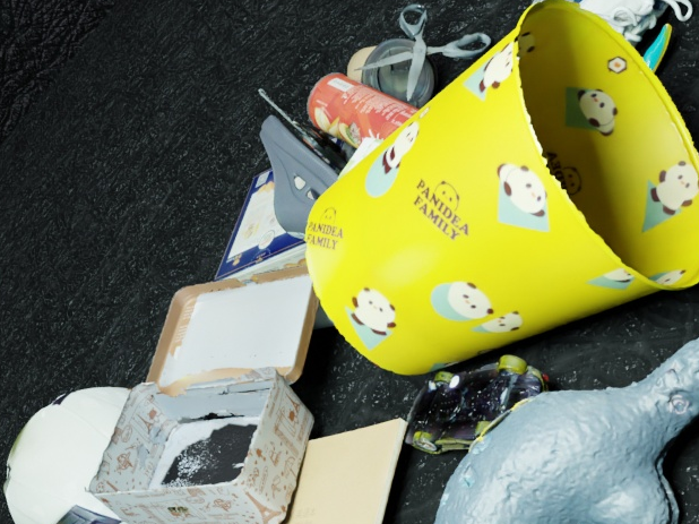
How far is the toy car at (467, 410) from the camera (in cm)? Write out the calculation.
Edge pixels: (406, 444), (521, 357)
Physical span across the line of sight ~ 11.6 cm
Span in pixels = sqrt((521 - 406)**2 + (444 - 357)**2) = 144 px
Focal length ~ 1040 px
Distance = focal length * physical span / span in pixels = 1040 * 11.6 / 144 = 83.8 cm
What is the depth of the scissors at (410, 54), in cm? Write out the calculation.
Edge pixels: (348, 72), (491, 40)
Physical span across the line of sight ~ 16.4 cm
Span in pixels = sqrt((491 - 348)**2 + (72 - 40)**2) = 147 px
Distance = focal length * physical span / span in pixels = 1040 * 16.4 / 147 = 116.0 cm
